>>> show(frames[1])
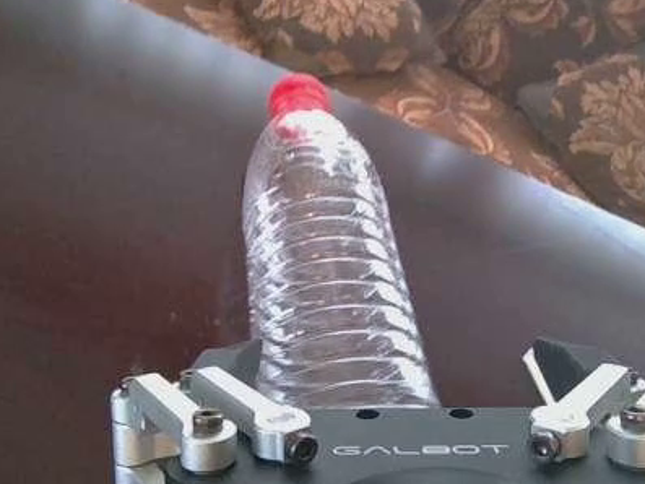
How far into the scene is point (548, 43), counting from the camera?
126 cm.
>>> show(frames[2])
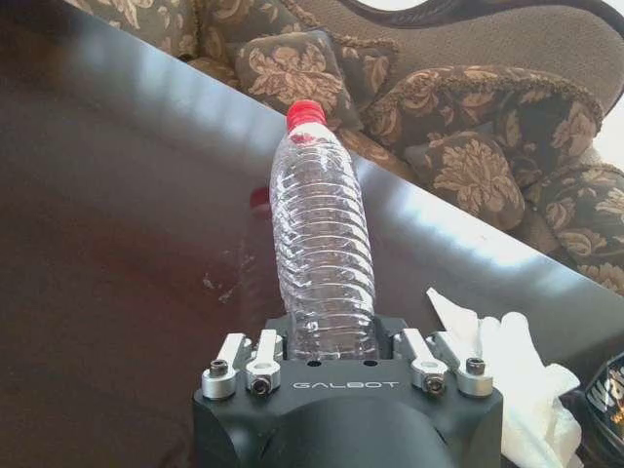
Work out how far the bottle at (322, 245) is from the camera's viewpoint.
24 cm.
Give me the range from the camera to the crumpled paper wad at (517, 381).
26 cm.
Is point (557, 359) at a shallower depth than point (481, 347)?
No.
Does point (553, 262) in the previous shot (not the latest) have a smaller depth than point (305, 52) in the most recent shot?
Yes.
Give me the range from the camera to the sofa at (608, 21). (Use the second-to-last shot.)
124 cm.
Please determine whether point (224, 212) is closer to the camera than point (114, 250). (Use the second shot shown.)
No.
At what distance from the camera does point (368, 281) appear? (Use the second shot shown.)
23 cm.
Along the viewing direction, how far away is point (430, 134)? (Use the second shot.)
130 cm.
